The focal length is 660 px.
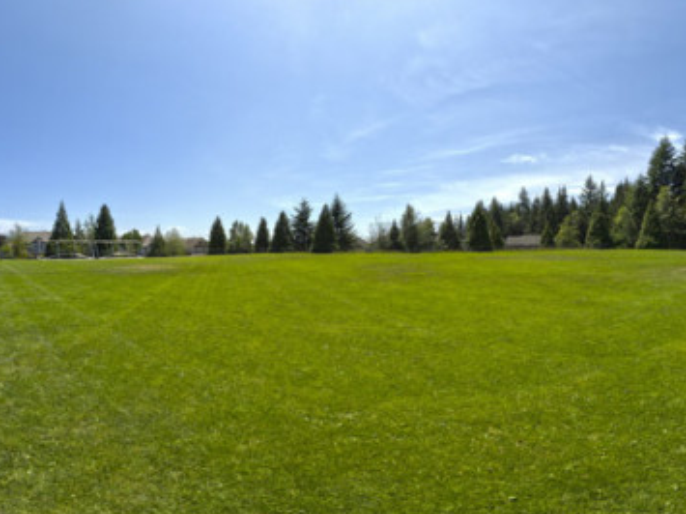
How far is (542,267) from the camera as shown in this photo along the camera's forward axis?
3394 centimetres

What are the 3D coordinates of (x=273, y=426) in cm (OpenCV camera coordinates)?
(-117, 289, 1137)

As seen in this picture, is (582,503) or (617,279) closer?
(582,503)

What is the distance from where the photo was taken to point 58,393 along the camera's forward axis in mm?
12250

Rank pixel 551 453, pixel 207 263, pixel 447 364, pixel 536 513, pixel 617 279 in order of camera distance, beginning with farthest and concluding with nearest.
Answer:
1. pixel 207 263
2. pixel 617 279
3. pixel 447 364
4. pixel 551 453
5. pixel 536 513

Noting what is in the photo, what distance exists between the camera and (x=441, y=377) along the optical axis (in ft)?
45.4

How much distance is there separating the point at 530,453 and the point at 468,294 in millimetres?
13322

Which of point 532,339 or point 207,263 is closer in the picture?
point 532,339

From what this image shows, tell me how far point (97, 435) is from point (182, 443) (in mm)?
1366

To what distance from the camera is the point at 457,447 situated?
34.4ft

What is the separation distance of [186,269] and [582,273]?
61.0 ft

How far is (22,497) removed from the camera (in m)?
8.65

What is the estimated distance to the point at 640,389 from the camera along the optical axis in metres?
12.6

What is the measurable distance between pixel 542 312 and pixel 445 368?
6.46 metres

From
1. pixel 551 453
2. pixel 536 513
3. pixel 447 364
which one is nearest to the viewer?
pixel 536 513

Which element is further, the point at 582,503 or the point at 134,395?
the point at 134,395

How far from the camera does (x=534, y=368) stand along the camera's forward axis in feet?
46.6

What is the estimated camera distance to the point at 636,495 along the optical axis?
867 centimetres

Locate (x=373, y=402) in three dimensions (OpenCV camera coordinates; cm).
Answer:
(59, 275, 1250)

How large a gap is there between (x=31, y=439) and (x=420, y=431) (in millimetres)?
6137

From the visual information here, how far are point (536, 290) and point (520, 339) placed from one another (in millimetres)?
7819

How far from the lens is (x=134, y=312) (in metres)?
19.2

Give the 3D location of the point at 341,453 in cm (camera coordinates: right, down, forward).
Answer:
(-2, 304, 1032)
